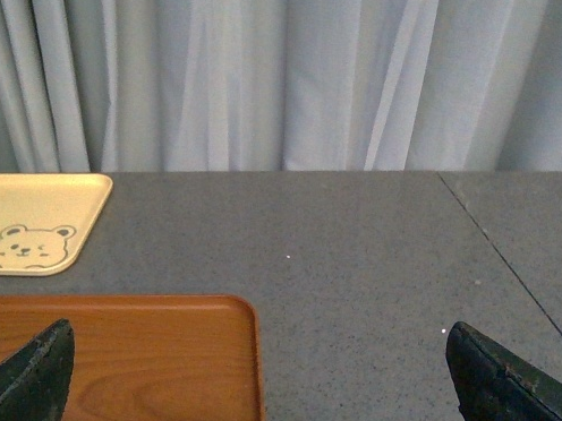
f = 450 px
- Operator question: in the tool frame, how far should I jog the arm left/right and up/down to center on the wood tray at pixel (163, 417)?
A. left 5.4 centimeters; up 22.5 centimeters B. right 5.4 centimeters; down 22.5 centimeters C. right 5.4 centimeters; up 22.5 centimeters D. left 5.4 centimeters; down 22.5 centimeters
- D.
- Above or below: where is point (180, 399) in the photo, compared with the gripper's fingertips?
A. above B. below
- B.
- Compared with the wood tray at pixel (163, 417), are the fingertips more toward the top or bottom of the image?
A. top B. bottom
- A.
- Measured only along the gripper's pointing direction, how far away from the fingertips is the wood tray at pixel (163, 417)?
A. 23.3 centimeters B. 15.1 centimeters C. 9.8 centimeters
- B.
